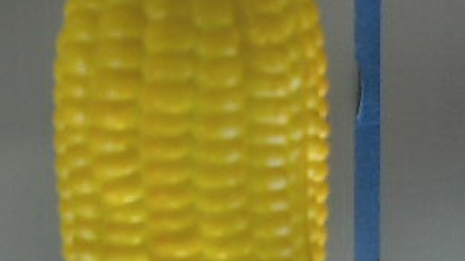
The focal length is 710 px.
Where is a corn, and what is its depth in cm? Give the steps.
Pixel: (192, 104)
Endpoints: (61, 225), (325, 225)
Apparent size = 325 - 61 = 264 px
Real size ≈ 4.8 cm
Distance = focal length * real size / apparent size = 710 * 4.8 / 264 = 12.9 cm
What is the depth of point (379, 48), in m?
0.27
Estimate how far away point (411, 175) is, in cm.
27.7
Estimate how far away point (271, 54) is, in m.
0.12
